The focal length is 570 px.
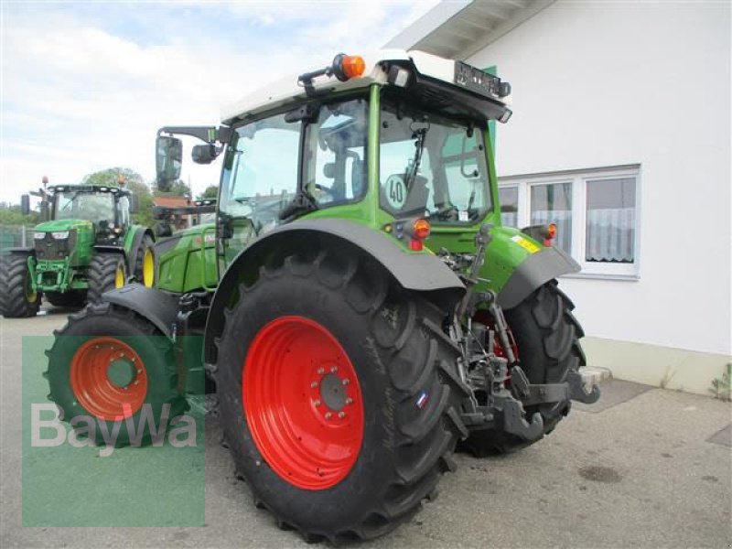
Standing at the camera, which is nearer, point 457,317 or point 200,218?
point 457,317

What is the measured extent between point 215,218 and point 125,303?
844 mm

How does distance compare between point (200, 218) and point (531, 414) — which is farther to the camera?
point (200, 218)

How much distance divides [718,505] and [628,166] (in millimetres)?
3631

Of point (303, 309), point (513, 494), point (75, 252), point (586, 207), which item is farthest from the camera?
point (75, 252)

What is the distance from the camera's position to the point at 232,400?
10.2 feet

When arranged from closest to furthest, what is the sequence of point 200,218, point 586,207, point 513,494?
point 513,494
point 200,218
point 586,207

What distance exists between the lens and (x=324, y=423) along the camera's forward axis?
120 inches

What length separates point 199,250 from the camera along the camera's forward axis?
168 inches

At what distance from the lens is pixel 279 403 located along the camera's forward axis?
10.5ft

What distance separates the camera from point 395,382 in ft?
8.05

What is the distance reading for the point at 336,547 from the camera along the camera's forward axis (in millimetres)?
2717

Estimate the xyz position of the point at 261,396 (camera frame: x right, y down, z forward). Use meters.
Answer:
(-0.58, 0.67, 3.15)

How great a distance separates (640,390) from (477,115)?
11.5 feet

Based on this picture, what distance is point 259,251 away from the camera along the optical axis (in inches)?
121

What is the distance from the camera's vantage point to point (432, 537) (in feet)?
9.30

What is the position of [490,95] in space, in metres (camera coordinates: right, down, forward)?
(0.74, -1.06, 3.38)

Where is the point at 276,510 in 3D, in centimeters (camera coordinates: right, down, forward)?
(-45, 119, 288)

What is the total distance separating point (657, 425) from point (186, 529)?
3704mm

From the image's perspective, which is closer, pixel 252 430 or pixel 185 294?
pixel 252 430

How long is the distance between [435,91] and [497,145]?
4.07 metres

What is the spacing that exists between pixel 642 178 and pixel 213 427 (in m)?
4.62

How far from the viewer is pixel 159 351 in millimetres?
3844
